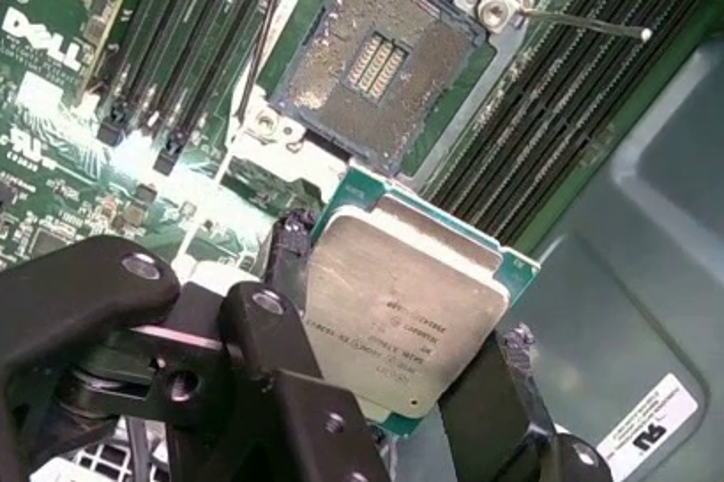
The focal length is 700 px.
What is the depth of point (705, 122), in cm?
22.7
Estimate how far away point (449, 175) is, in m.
0.258
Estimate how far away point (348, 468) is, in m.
0.082
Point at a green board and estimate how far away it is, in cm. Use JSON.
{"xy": [45, 32], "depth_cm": 23.0}
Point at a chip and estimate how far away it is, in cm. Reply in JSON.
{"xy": [399, 320], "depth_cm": 14.8}
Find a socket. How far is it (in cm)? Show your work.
Location: (378, 59)
Edge pixels: (316, 23), (437, 96)
Size in pixels = √((437 - 316)² + (96 - 23)²) = 141 px
Physical size ≈ 4.7 cm
Distance = focal length × physical size / size in pixels = 700 × 4.7 / 141 = 23.3 cm
